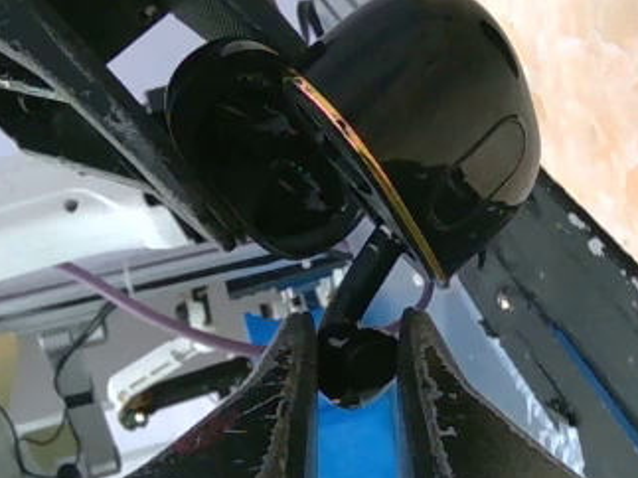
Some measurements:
Camera-to-case at [429, 123] range? Use centimetres.
=> approx. 12.0cm
Report the point-to-point distance between the tiny black earbud at [354, 362] and the case at [429, 123]. Use centimetres.
=> approx. 3.5cm
Which is the more faraway one, the point at [44, 344] or the tiny black earbud at [354, 362]?
=> the point at [44, 344]
Which is at a greater distance from the camera, the point at [315, 293] or the point at [437, 38]?
=> the point at [315, 293]
which is nearer, the point at [101, 457] or the point at [196, 64]
=> the point at [196, 64]
